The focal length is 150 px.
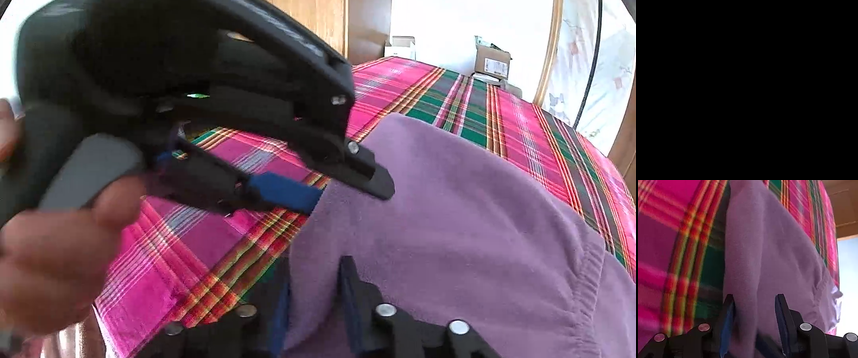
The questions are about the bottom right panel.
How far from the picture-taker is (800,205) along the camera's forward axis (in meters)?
0.326

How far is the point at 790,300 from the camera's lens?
0.626ft

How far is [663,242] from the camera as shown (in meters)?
0.110

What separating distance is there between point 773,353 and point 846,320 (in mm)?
1508

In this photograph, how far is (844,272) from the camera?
4.385 ft

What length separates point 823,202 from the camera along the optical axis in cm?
52.5

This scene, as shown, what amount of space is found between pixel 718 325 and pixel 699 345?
19 millimetres

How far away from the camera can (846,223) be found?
1.146 m

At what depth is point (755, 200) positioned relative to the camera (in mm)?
152

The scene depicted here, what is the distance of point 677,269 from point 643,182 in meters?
0.084

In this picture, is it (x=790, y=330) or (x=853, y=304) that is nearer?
(x=790, y=330)

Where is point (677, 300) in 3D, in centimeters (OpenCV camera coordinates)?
(-5.9, 2.7, 11.5)

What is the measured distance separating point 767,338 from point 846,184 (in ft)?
6.358

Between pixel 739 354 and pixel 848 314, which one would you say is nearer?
pixel 739 354

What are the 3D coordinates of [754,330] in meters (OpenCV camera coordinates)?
(0.005, 0.053, 0.123)

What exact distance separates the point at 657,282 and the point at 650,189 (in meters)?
0.081

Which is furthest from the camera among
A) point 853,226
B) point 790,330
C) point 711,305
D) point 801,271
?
point 853,226

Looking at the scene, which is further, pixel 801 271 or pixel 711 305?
pixel 801 271

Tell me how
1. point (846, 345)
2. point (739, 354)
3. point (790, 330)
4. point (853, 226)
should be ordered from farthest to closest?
point (853, 226) → point (739, 354) → point (790, 330) → point (846, 345)

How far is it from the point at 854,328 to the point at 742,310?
1556mm

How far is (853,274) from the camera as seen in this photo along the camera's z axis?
1.265 metres

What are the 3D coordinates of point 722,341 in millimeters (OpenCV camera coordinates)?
(-15, 41, 79)

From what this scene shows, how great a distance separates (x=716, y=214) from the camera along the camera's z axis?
0.152 m
